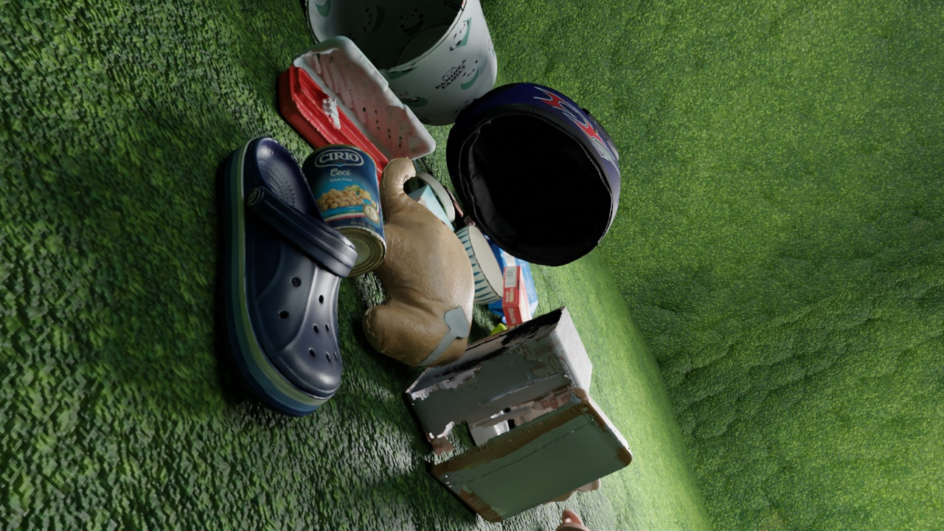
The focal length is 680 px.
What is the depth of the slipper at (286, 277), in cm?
52.8
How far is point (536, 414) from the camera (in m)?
0.97
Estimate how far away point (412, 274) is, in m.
0.68
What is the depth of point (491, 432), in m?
0.81
